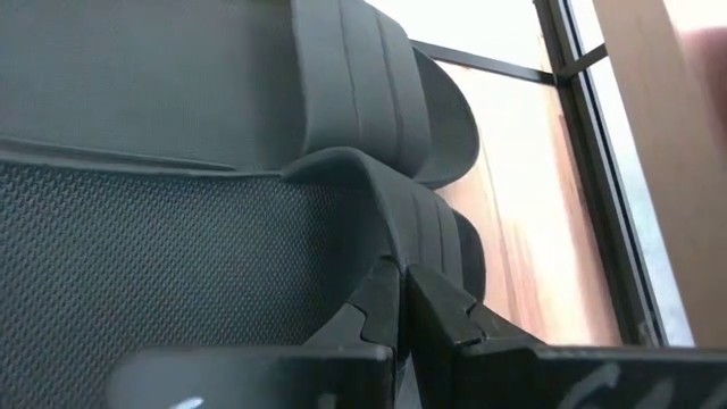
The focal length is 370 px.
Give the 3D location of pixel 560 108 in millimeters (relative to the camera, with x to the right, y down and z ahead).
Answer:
(163, -82, 303)

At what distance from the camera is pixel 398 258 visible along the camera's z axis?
101 mm

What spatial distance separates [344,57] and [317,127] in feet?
0.110

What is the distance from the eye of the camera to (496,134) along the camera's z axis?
0.260m

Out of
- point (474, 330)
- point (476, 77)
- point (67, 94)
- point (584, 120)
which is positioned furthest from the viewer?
point (584, 120)

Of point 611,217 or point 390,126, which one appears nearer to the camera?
point 390,126

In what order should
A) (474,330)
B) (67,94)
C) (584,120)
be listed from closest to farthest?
1. (474,330)
2. (67,94)
3. (584,120)

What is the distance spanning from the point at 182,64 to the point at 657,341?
34.0 centimetres

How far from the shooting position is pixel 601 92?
0.305 m

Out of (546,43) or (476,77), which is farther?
(546,43)

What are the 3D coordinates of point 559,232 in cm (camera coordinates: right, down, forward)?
(14.0, 1.8, 26.2)

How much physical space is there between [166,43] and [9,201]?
3.21 inches

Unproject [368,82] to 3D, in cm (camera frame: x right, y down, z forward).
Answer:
(0.2, -5.2, 15.3)

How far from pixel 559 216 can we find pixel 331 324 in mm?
250

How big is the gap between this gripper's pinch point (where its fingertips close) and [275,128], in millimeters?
88

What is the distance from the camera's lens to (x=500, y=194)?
0.806 feet

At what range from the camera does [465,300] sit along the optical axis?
75 millimetres

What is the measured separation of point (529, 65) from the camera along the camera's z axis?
30.0cm

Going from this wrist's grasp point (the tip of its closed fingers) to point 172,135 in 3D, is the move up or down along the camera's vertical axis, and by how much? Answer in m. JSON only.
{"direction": "up", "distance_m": 0.046}

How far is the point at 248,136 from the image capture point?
0.509ft

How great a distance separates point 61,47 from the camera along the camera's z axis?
0.440ft

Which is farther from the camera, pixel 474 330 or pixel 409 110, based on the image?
pixel 409 110

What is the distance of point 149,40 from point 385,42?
3.90 inches

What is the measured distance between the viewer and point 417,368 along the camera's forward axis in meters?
0.085

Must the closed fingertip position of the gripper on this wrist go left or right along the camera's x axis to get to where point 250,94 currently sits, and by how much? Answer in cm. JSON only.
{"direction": "left", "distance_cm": 6.0}

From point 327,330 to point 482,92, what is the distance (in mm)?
244

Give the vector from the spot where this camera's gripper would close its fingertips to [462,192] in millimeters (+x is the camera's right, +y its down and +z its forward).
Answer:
(52, -28, 123)
